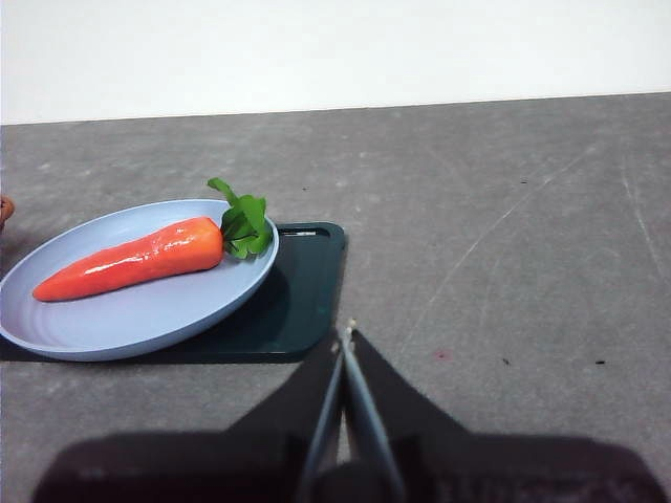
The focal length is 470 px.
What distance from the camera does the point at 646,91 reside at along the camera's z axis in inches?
27.19

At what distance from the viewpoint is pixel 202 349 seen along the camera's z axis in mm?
302

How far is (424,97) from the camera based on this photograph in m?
0.723

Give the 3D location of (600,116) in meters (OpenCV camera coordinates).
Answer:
(0.337, -0.175, 0.625)

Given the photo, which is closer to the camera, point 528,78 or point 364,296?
point 364,296

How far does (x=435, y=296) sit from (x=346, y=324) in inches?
2.72

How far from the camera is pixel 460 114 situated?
0.676 meters

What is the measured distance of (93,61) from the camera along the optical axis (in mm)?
737

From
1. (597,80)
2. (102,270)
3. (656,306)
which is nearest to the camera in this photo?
(656,306)

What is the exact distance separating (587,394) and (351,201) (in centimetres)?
27.9

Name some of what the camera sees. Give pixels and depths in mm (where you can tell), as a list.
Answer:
- blue plate [158,326]
- carrot [134,259]: 347 mm

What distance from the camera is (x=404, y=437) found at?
6.8cm

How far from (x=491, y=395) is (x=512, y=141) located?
15.60 inches

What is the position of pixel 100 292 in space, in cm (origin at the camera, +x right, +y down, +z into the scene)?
(-18.0, 3.2, 35.1)

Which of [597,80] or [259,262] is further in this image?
[597,80]

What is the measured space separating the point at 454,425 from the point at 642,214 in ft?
1.350

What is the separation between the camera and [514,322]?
0.311m

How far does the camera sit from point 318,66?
0.713m
